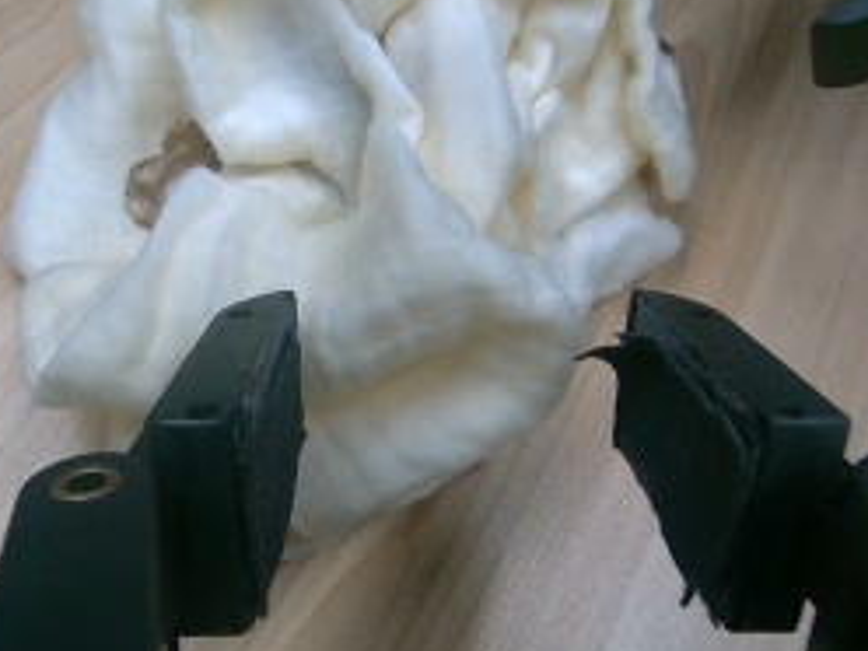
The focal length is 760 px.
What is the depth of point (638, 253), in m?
0.15
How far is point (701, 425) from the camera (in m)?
0.08
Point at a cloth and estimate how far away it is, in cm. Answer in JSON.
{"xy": [428, 92], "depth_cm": 10.7}
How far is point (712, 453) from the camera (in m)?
0.07
